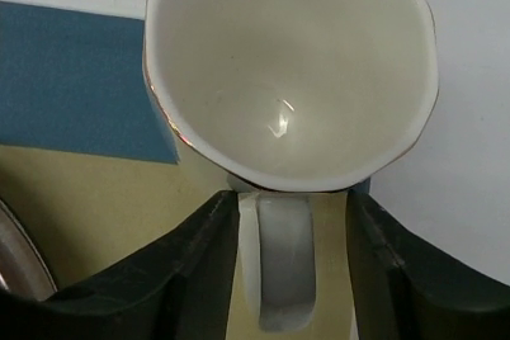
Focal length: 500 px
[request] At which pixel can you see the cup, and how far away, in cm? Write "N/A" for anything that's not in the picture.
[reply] (x=292, y=56), 16.8 centimetres
